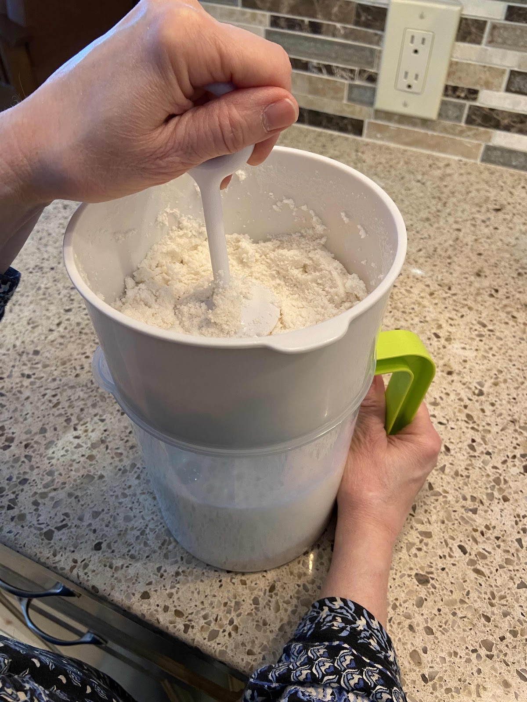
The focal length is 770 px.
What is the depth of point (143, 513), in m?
0.53
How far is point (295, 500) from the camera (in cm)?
45.8
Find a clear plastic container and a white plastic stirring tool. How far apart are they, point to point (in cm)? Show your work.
Clear plastic container: pixel (244, 490), depth ≈ 43.9 cm
White plastic stirring tool: pixel (214, 217), depth ≈ 43.3 cm
Gap in the image plane ≈ 15.5 cm
Depth gap = 43.9 − 43.3 = 0.6 cm
Total distance = √(gap in the image plane² + depth gap²) = √(15.5² + 0.6²) = 15.5 cm
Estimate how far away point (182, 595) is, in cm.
49.3
